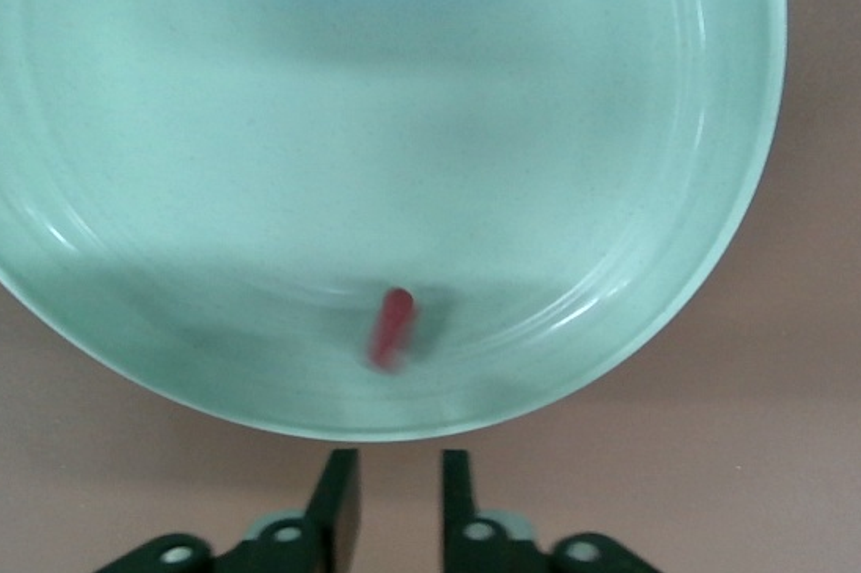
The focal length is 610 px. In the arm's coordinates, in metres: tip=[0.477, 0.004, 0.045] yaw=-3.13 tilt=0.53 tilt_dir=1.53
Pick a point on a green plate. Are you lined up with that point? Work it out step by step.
Green plate: at (236, 105)
Going straight down, the gripper lands at: (404, 396)
Gap right in the image ≈ -0.040 m
Gap up in the image ≈ 0.088 m
Image right, in the arm's axes = (cos(yaw), sin(yaw)) = (cos(-3.13), sin(-3.13)) = (-1.000, -0.012)
Image up, in the arm's axes = (-sin(yaw), cos(yaw)) = (0.012, -1.000)
Move = gap right × image right + gap up × image up = -0.040 × (-1.000, -0.012) + 0.088 × (0.012, -1.000) = (0.041, -0.088) m
Goal = tip + move = (0.477, 0.004) + (0.041, -0.088) = (0.518, -0.084) m
Length of the move = √(0.041² + (-0.088)²) = 0.097 m
Lined up (within 0.02 m)? 0.097 ≥ 0.02, so no
